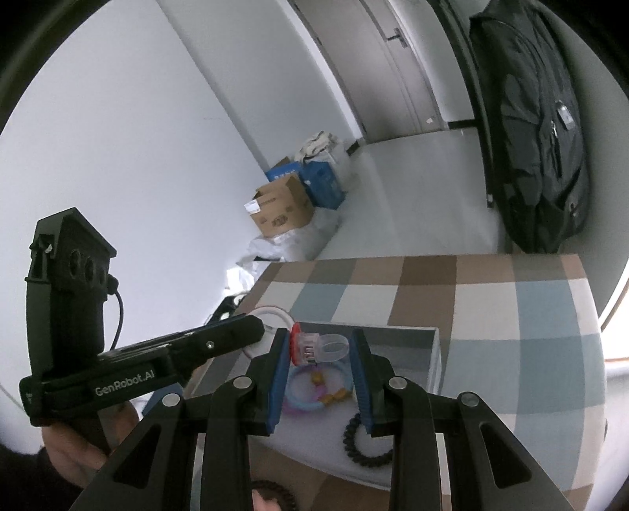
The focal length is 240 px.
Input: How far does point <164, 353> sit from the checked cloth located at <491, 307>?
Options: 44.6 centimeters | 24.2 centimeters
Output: 24.2 centimeters
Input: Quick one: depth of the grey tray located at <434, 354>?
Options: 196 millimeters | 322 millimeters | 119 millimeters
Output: 119 millimeters
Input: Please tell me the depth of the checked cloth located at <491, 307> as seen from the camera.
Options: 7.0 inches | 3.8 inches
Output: 7.0 inches
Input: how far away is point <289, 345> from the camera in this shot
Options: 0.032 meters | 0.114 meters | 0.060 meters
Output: 0.114 meters
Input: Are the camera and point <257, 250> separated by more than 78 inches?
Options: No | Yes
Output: No
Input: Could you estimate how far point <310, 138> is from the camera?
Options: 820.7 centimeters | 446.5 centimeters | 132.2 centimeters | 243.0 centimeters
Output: 132.2 centimeters
